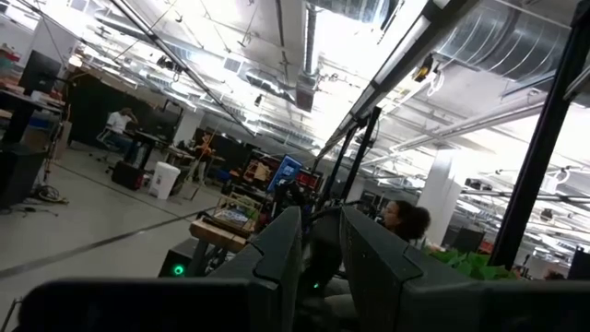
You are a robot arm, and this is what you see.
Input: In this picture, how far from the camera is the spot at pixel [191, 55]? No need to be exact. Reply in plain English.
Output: 5.3 m or so.
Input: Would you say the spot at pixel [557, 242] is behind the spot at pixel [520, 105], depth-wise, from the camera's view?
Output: yes
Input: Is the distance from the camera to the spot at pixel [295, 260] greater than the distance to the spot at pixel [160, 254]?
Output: no
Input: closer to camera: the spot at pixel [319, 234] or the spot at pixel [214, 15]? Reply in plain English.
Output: The spot at pixel [319, 234] is in front.
